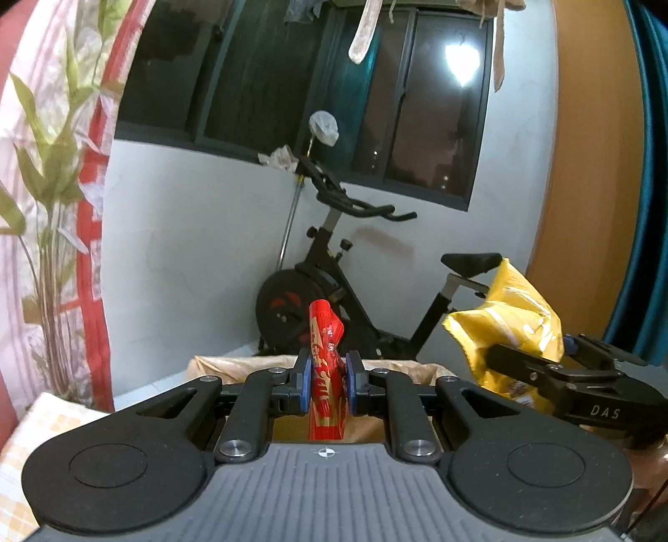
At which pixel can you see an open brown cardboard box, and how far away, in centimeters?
(234, 365), 30.0 centimeters

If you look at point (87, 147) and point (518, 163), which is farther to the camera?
point (518, 163)

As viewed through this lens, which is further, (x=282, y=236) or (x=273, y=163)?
(x=282, y=236)

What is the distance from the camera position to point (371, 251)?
152.5 cm

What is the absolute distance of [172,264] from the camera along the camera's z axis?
1121 mm

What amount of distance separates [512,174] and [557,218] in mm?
626

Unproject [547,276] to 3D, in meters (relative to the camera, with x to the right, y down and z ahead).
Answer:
(0.577, -0.015, 0.666)

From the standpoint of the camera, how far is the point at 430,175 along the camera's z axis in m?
1.428

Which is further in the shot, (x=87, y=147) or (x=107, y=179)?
(x=107, y=179)

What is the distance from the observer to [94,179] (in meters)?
0.502

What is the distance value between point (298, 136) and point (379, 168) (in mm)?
515

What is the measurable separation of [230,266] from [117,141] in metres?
0.788

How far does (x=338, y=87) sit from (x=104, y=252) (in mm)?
1595

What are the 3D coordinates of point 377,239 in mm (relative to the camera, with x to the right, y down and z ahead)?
(248, -209, 1505)

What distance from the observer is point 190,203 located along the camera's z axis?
111.9 cm

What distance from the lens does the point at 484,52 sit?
3.818 feet

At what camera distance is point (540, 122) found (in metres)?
1.012

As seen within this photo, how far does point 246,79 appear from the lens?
49.92 inches
